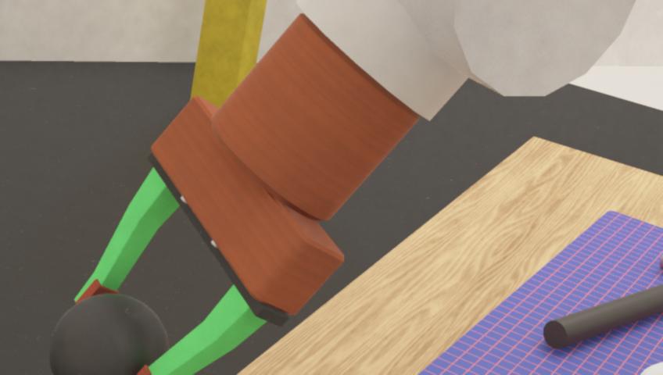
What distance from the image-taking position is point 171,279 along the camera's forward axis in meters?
3.010

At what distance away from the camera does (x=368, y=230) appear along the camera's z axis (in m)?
3.539

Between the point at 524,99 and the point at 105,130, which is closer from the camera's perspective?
the point at 105,130

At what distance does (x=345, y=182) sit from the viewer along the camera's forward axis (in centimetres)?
53.6

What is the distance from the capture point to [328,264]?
1.729ft

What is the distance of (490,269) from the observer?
3.846ft

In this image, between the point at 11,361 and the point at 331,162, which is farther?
the point at 11,361

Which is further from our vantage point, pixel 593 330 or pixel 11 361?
pixel 11 361

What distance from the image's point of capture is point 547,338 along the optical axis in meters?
1.036

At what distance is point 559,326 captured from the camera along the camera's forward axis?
102.6 centimetres

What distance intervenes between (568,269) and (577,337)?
0.182 m

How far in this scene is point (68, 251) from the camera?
304.8 cm

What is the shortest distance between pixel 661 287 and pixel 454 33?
2.393 feet

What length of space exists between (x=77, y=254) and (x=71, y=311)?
8.295 ft

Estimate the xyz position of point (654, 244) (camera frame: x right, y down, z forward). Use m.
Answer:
(0.351, 0.063, 1.316)

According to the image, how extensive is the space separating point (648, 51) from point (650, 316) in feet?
17.692

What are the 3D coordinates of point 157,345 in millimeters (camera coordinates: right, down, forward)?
(-82, 74, 567)
